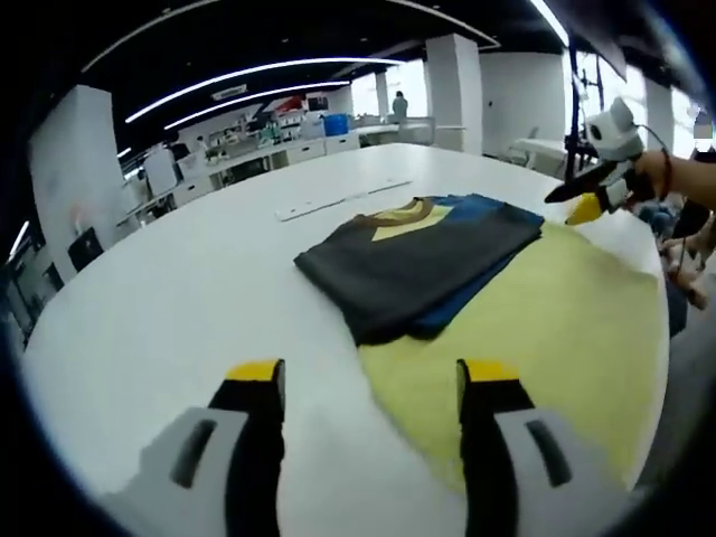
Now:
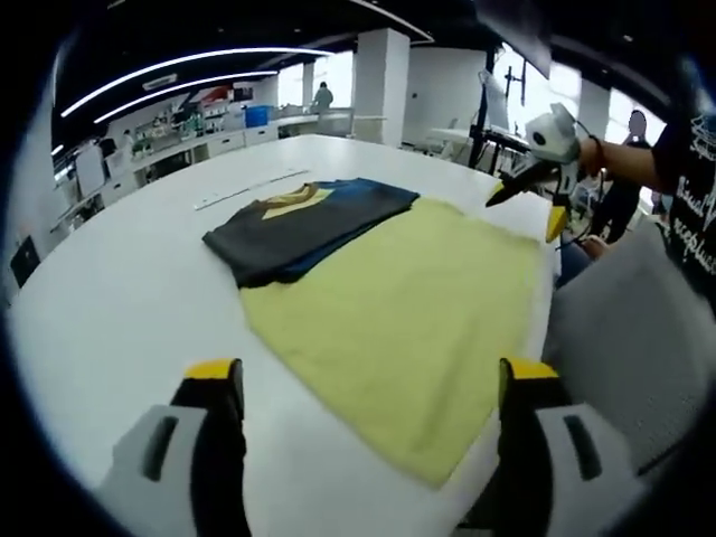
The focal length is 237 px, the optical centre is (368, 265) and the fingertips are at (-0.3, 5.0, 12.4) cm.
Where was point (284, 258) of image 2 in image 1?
[416, 303]
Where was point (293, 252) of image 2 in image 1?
[426, 294]
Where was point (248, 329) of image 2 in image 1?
[372, 401]
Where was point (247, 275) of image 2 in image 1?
[368, 327]
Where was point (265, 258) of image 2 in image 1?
[390, 300]
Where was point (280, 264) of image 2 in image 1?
[411, 312]
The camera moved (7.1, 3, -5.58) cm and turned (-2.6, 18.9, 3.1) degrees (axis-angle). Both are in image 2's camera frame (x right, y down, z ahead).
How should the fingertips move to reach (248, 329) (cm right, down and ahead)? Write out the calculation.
Match in image 1: (372, 401)
Lens distortion: too large to triangulate
Depth ≈ 18.8 cm
Right of the camera ≈ -10.8 cm
Down from the camera ≈ 5.7 cm
Offset = (right, down, depth) − fingertips = (-10.8, 5.7, 18.8) − (-0.3, 5.0, 12.4) = (-10.5, 0.7, 6.4) cm
Would the fingertips close on that exact spot? no
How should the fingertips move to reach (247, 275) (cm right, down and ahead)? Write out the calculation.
Match in image 1: (368, 327)
Lens distortion: small
Corrected for the turn = (368, 327) rotated by (2.6, -18.9, -3.1) degrees = (291, 321)
Shift in y = 321 − 275 = 46 px
Pixels from centre = 321 − 265 = 56 px
Depth = (focal length × move down − pixels from centre × move ahead) / shift = (237 × 3 − 56 × (-5.58)) / 46 = (711 − (-312.48)) / 46 = 1023.48 / 46 = 22.2 cm
Right of the camera ≈ -12.5 cm
Down from the camera ≈ 1.1 cm
Offset = (right, down, depth) − fingertips = (-12.5, 1.1, 22.2) − (-0.3, 5.0, 12.4) = (-12.2, -3.9, 9.8) cm
Would the fingertips close on that exact spot? no
